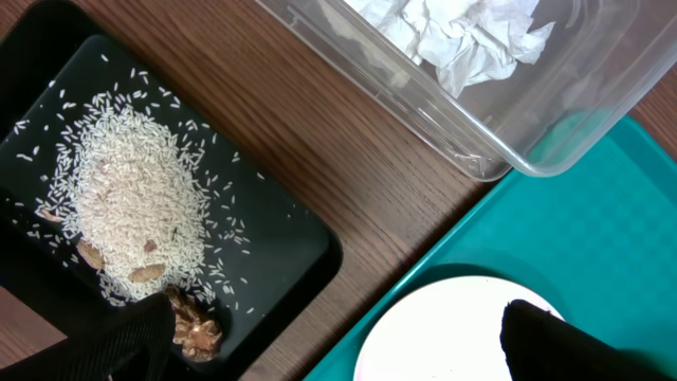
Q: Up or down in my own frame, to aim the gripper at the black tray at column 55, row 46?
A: Move up.
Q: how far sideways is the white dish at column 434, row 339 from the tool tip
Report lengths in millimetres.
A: Just about 81 millimetres right.
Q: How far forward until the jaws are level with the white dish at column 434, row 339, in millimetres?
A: Approx. 137 millimetres.
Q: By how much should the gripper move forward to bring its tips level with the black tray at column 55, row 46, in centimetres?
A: That'd be 20 centimetres.
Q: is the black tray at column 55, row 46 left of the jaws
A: Yep
